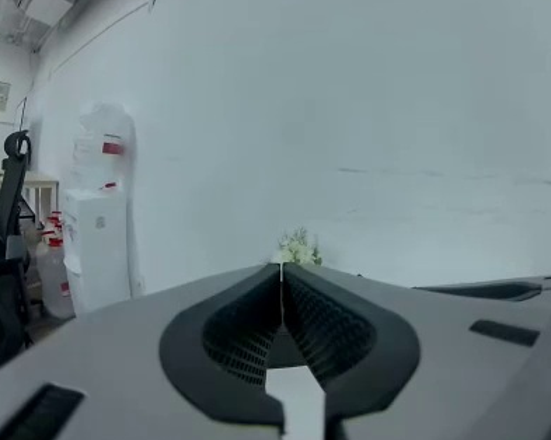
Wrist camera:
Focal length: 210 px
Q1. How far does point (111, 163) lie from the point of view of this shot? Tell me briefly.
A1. 0.941 m or so.

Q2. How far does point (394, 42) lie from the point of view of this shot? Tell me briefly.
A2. 0.460 m or so.

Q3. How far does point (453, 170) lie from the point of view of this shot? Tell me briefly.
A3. 0.492 m or so.

